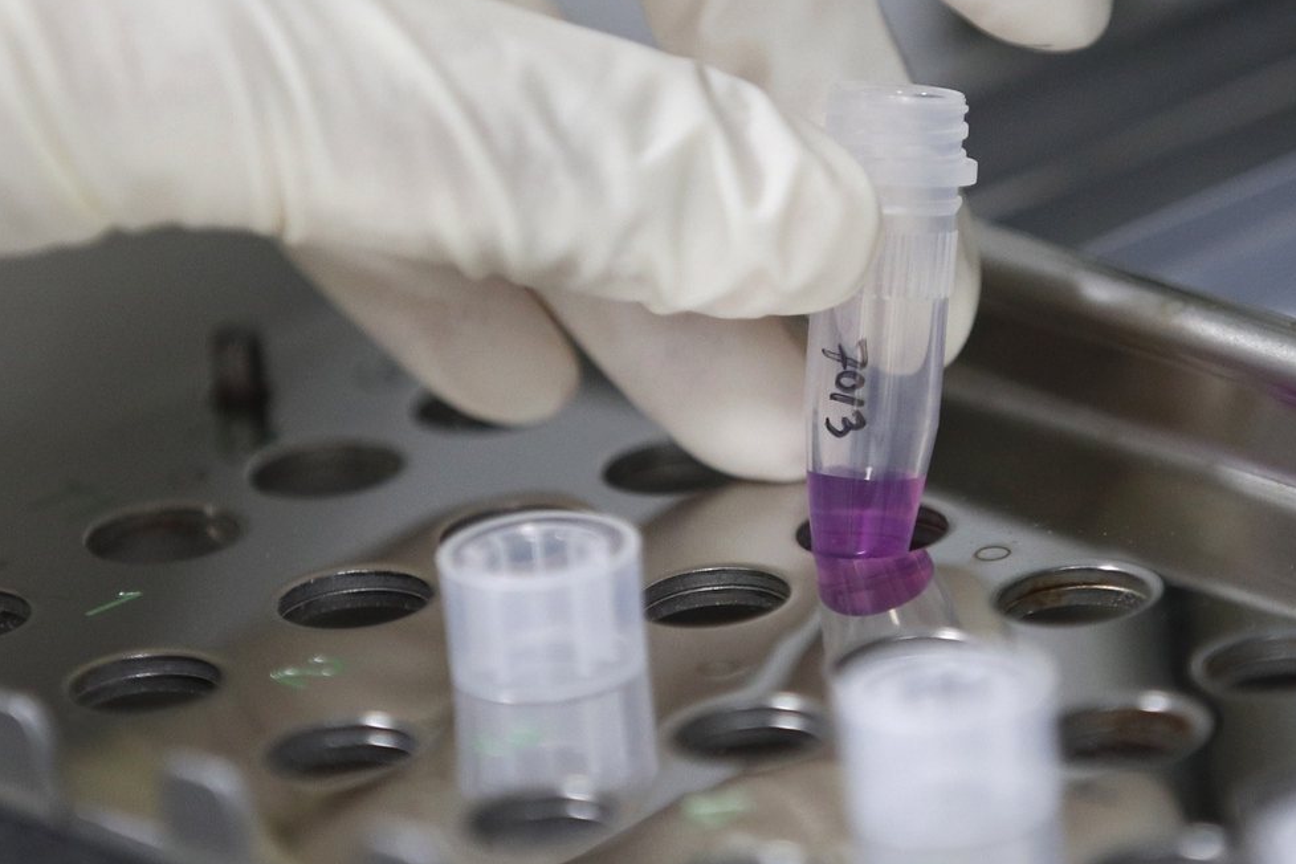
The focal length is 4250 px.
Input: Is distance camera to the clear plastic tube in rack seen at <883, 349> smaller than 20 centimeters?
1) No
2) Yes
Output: 1)
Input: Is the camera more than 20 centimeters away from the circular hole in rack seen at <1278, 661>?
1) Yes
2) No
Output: 1)
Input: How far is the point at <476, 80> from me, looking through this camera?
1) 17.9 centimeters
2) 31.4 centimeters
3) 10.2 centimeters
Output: 2)
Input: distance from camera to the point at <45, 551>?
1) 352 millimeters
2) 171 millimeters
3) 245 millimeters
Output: 1)
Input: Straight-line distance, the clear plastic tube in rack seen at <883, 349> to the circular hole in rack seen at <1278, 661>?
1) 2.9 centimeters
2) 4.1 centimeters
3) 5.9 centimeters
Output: 2)
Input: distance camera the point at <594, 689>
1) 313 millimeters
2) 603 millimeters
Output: 1)
